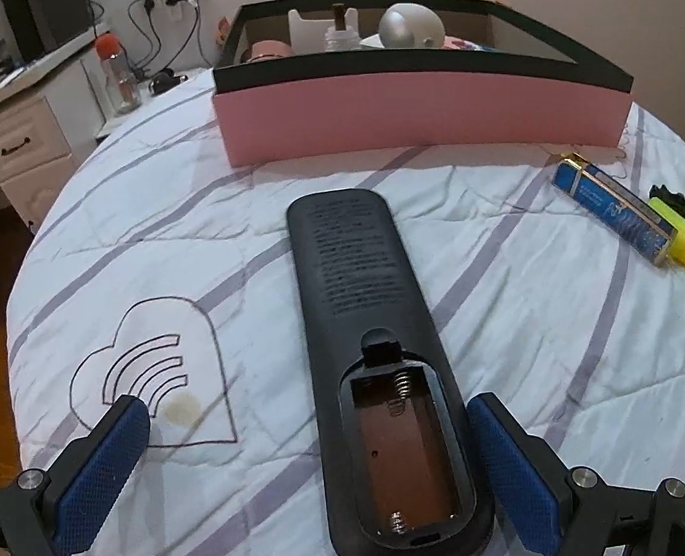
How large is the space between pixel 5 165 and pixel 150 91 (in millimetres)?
503

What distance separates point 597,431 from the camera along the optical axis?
0.100 meters

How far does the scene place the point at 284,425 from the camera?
107 millimetres

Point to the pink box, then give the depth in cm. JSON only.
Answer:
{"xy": [417, 114], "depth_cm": 19.6}

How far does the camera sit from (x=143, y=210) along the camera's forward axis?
0.176 m

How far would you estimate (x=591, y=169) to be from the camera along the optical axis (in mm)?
172

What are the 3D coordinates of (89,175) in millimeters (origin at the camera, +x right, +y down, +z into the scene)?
(-167, -71, 207)

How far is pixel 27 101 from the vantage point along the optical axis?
60.0cm

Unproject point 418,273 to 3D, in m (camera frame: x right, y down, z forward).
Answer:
(0.030, -0.002, 0.146)

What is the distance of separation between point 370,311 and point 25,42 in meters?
1.198

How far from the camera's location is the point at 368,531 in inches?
3.07

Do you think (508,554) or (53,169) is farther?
(53,169)

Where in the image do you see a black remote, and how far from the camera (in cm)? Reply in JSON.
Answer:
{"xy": [377, 351], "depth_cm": 11.0}

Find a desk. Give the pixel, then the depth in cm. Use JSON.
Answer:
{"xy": [18, 140], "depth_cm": 66.1}

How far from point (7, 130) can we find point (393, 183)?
1.024m

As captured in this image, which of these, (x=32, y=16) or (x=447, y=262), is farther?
(x=32, y=16)

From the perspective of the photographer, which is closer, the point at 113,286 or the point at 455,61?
the point at 113,286

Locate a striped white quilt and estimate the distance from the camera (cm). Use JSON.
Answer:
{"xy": [527, 315], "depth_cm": 13.2}

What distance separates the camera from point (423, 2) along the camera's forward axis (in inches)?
12.85

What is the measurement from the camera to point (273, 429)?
0.106 meters

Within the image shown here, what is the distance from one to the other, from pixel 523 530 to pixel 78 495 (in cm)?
10.1
